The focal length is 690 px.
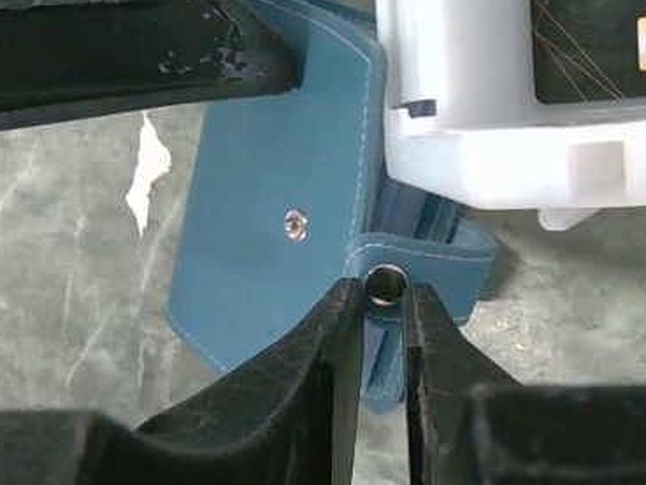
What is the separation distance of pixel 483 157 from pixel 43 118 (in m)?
0.097

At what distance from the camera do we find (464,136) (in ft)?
0.303

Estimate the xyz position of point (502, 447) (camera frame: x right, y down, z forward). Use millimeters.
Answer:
(8, 10, 32)

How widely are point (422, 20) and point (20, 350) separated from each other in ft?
0.791

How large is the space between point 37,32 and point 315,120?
62 mm

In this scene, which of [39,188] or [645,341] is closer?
[645,341]

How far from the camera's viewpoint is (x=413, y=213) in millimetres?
170

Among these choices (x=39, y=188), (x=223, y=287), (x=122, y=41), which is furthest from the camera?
(x=39, y=188)

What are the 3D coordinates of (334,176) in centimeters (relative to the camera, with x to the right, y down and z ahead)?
(0.3, -1.6, 16.8)

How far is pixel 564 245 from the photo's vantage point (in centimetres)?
16.2

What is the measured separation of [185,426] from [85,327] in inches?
8.33

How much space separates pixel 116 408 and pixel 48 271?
5.9cm

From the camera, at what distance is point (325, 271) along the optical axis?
0.176m

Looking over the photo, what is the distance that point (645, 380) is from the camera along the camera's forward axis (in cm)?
15.6

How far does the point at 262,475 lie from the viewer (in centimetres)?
5.7

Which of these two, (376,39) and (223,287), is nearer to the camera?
(376,39)

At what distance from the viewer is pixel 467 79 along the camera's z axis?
0.411 feet

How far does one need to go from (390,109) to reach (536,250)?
0.176 ft

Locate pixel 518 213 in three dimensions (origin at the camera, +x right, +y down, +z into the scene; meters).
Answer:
(0.048, -0.007, 0.167)

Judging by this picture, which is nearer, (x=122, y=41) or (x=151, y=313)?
(x=122, y=41)

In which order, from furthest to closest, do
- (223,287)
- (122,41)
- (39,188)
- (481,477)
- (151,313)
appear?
(39,188), (151,313), (223,287), (122,41), (481,477)

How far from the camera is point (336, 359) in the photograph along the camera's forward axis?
106 millimetres

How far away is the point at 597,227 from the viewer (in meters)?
0.156
